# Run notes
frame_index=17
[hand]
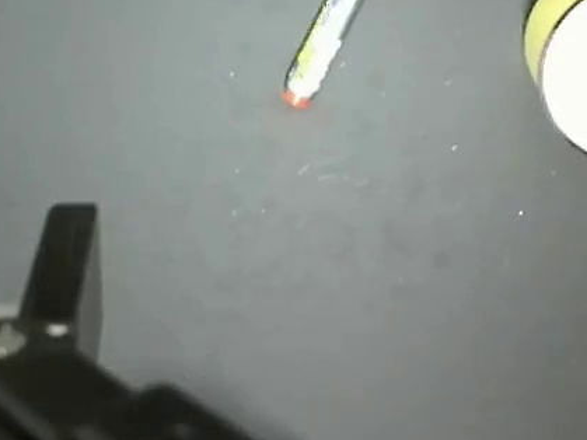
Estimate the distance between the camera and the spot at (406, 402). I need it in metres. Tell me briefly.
0.69 m or so.
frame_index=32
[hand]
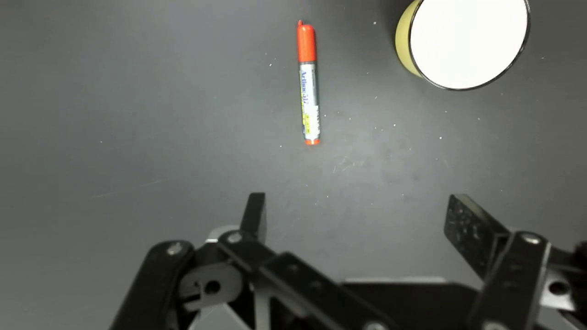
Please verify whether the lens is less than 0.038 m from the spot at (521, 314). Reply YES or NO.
NO
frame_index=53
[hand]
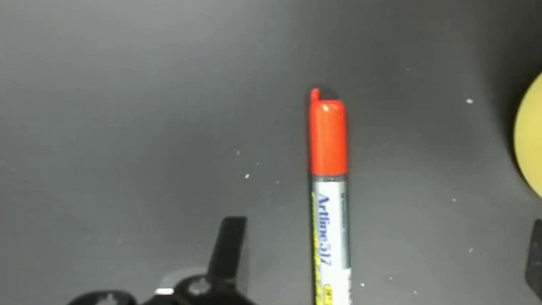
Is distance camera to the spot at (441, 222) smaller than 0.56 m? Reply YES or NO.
YES
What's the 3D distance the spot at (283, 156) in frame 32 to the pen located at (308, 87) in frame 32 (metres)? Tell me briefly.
0.09 m or so.
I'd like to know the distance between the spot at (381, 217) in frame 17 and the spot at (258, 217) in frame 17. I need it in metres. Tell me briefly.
About 0.08 m.
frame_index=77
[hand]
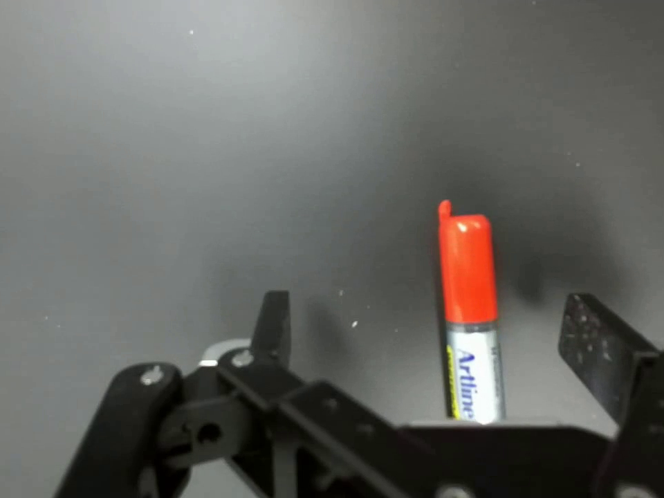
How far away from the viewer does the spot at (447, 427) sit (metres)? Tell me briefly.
Close to 0.10 m.
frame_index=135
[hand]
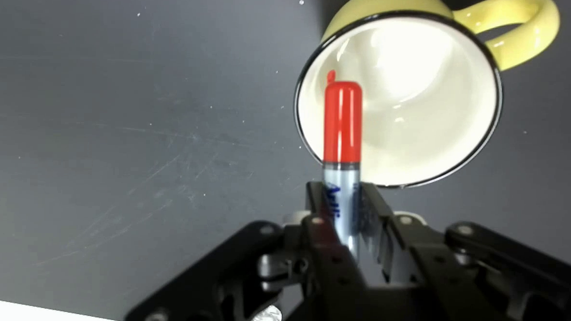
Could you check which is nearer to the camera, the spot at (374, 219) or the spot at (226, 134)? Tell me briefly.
Closer: the spot at (374, 219)
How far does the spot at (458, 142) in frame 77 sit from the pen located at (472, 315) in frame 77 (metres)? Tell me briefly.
0.06 m
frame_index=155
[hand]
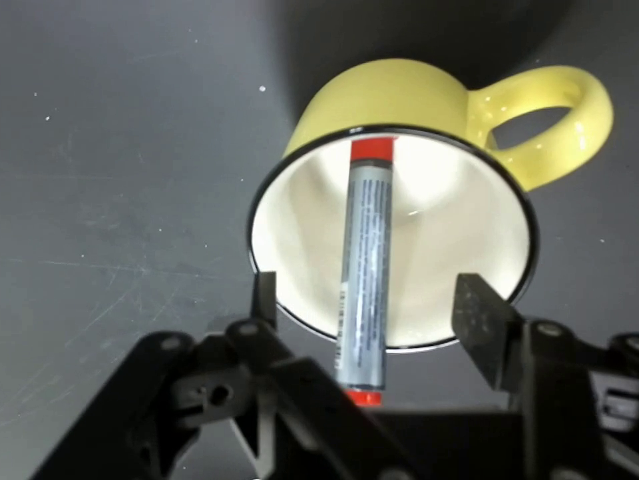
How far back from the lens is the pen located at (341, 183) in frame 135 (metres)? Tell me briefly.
Roughly 0.16 m from the viewpoint.
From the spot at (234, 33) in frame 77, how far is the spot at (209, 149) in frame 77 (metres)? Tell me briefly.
The distance is about 0.04 m.
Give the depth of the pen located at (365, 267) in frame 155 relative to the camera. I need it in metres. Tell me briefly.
It's about 0.18 m away.
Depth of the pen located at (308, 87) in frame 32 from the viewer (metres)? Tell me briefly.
Maybe 0.37 m.
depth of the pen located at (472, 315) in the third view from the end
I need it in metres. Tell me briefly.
0.18 m, roughly.
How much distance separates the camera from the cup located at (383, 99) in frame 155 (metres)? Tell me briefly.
Maybe 0.17 m.
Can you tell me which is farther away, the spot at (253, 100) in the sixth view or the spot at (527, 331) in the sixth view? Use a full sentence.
The spot at (253, 100) in the sixth view is the more distant one.
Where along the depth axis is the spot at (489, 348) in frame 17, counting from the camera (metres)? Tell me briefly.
0.67 m, roughly.
